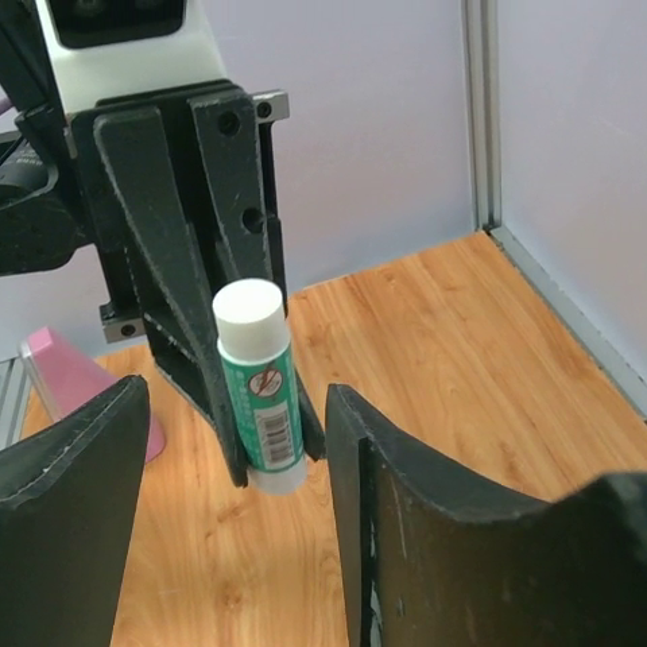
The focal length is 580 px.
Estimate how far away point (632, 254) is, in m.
0.549
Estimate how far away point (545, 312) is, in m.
0.690
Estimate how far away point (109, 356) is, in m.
0.871
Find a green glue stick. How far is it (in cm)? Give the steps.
Pixel: (254, 344)
Endpoints: (231, 393), (296, 380)
Span in pixels = sqrt((296 - 231)^2 + (393 - 380)^2) = 66 px
True span: about 1.8 cm
Distance = focal length * true span / span in pixels = 580 * 1.8 / 66 = 15.8 cm
